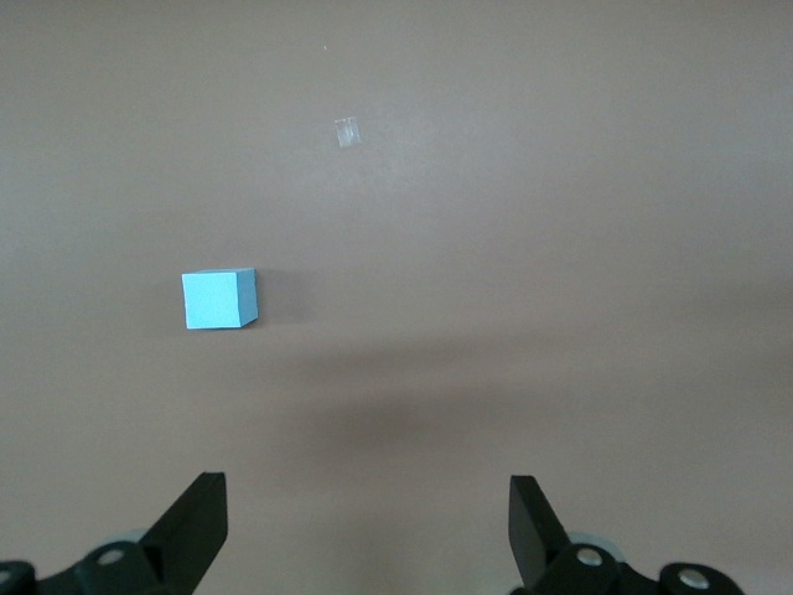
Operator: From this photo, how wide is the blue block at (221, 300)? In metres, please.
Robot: 0.080 m
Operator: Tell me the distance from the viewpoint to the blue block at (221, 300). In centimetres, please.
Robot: 51.4 cm
